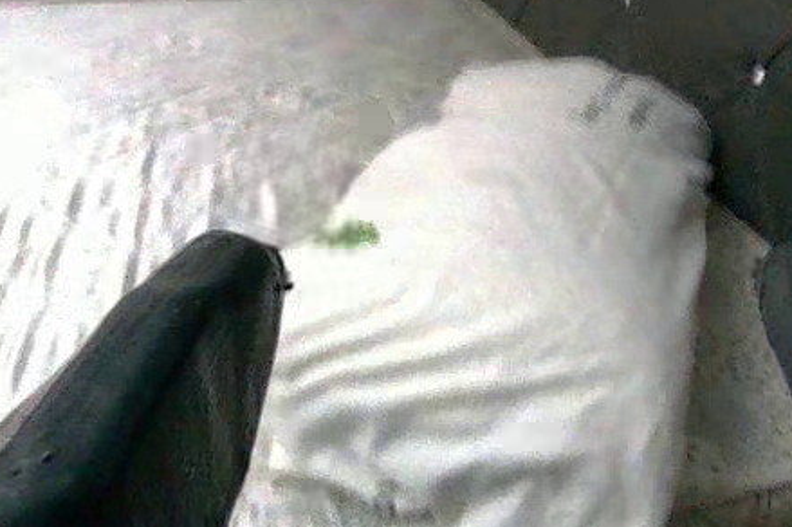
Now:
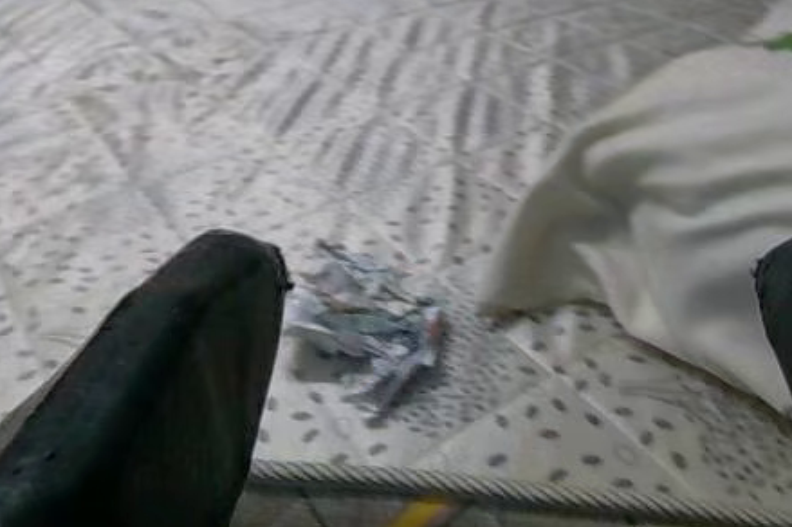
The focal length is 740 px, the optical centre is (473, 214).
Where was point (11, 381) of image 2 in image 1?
out of view
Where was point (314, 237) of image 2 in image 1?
out of view
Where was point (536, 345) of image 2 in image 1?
hidden
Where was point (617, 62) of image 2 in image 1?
[267, 202]
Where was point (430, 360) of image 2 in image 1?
out of view
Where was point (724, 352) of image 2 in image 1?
[330, 471]
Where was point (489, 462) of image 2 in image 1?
out of view
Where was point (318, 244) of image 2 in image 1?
out of view
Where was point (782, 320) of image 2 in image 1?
on the gripper
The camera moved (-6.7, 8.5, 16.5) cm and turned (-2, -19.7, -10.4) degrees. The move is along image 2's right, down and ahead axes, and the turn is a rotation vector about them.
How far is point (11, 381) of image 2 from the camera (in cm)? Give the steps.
Same point in image 1: out of view, so can't triangulate
Depth by eye ≈ 36.3 cm
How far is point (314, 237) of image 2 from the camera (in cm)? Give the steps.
Same point in image 1: out of view, so can't triangulate
Depth by eye ≈ 46.4 cm
